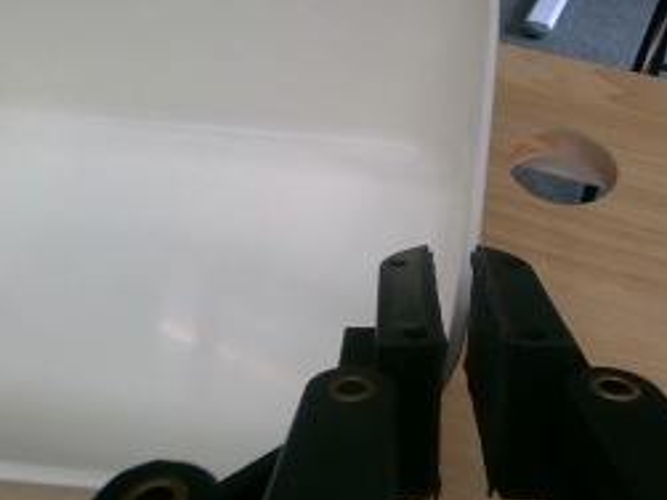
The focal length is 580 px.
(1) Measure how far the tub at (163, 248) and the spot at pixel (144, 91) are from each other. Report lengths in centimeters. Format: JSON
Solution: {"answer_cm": 8}
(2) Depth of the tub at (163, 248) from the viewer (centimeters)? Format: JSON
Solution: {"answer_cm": 24}
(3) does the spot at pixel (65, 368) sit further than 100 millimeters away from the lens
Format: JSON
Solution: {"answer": true}
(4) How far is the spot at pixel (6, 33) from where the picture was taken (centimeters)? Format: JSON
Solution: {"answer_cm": 27}
